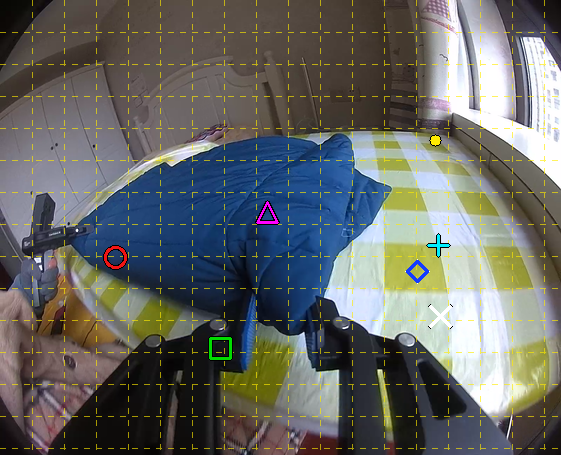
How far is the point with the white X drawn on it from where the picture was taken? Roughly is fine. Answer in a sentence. The point with the white X drawn on it appears at a camera distance of 12cm.
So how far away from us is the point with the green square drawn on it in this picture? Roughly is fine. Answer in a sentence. The range from the camera to the point with the green square drawn on it is 7cm.
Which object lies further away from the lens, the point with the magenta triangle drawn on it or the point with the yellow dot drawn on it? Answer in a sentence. Of the point with the magenta triangle drawn on it and the point with the yellow dot drawn on it, the more distant from the viewpoint is the point with the yellow dot drawn on it.
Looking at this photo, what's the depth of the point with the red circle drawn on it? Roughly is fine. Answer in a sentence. Seen from the camera, the point with the red circle drawn on it lies at a depth of 18cm.
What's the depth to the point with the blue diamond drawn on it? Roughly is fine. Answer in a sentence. Relative to the camera, the point with the blue diamond drawn on it sits at a depth of 16cm.
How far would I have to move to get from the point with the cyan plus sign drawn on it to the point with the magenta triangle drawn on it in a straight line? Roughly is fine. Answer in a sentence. Measured point to point, the point with the cyan plus sign drawn on it and the point with the magenta triangle drawn on it are 17cm apart.
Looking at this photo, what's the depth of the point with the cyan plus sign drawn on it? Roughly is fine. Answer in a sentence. The z-distance from the camera to the point with the cyan plus sign drawn on it is 17cm.
